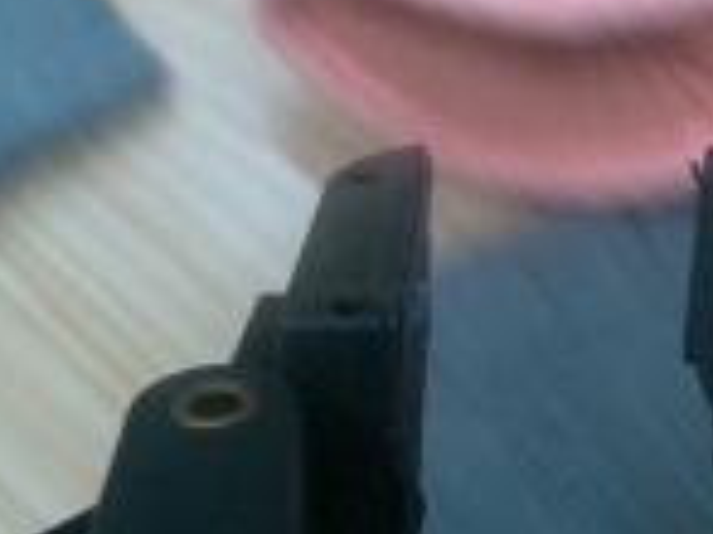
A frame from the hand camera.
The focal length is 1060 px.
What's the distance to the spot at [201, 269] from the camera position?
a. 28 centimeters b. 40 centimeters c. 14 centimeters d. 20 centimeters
d.

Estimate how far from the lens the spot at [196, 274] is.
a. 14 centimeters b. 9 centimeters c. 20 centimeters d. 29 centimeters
c.

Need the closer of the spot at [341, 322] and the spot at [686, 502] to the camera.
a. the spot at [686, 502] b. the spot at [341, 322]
b.

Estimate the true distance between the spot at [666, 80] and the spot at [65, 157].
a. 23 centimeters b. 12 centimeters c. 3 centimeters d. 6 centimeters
b.

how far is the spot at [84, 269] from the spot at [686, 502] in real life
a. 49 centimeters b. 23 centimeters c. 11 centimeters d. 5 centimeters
c.

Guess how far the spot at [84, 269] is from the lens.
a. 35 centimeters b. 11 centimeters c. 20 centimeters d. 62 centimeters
c.

